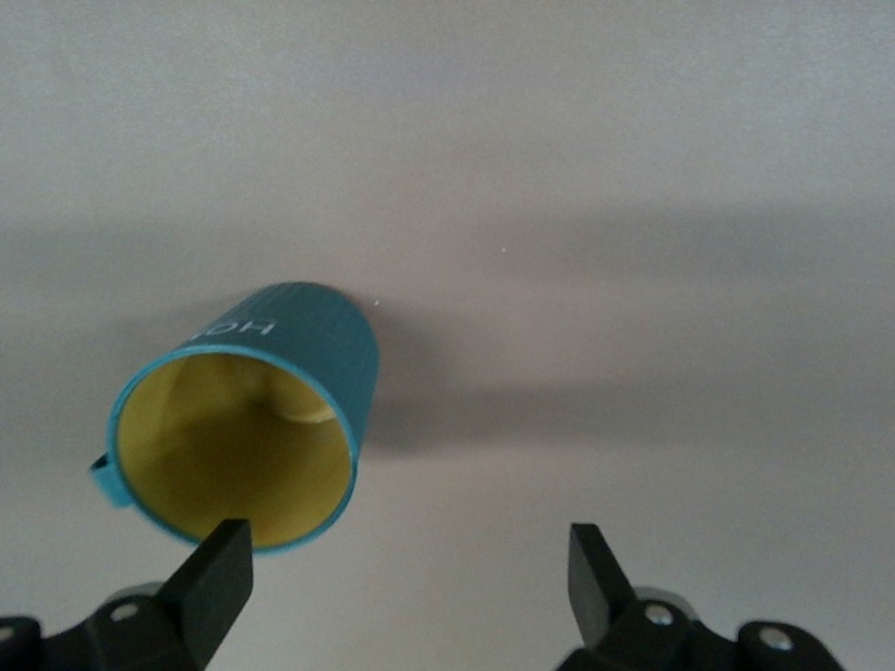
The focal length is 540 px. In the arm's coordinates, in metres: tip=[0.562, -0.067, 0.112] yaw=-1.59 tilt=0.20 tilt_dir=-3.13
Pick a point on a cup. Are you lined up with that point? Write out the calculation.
Cup: pixel (244, 422)
Going straight down, the gripper lands at: (425, 383)
Gap right in the image ≈ -0.089 m
Gap up in the image ≈ -0.013 m
Image right, in the arm's axes = (cos(yaw), sin(yaw)) = (cos(-1.59), sin(-1.59)) = (-0.019, -1.000)
Image up, in the arm's axes = (-sin(yaw), cos(yaw)) = (1.000, -0.019)
Move = gap right × image right + gap up × image up = -0.089 × (-0.019, -1.000) + (-0.013) × (1.000, -0.019) = (-0.011, 0.089) m
Goal = tip + move = (0.562, -0.067) + (-0.011, 0.089) = (0.551, 0.022) m
Distance to move = √((-0.011)² + 0.089²) = 0.090 m
Lined up (within 0.02 m)? 0.090 ≥ 0.02, so no
